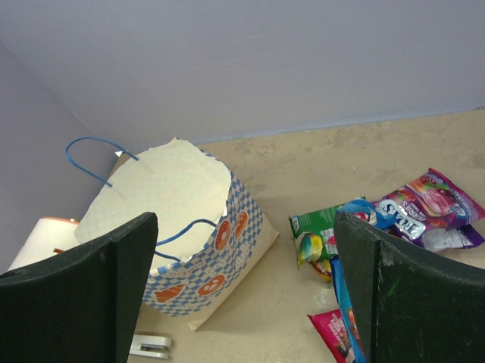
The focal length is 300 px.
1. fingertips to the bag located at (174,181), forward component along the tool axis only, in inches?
9.7
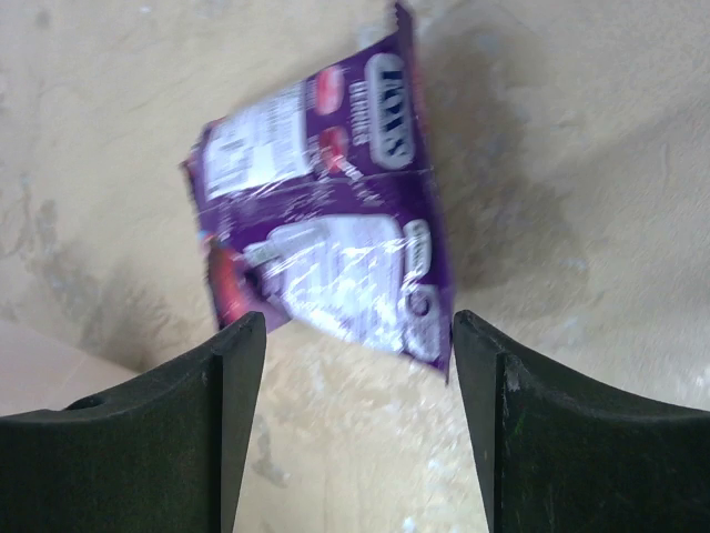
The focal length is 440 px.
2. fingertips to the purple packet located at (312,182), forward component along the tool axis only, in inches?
2.4
